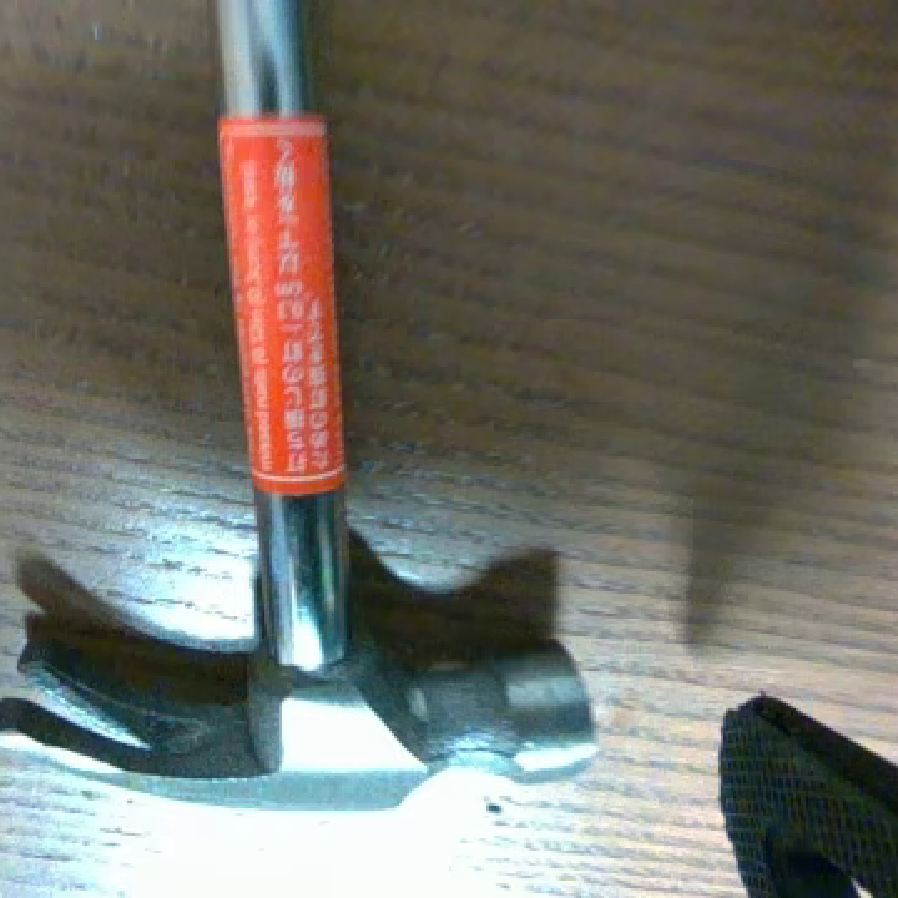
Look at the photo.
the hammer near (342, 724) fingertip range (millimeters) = 7
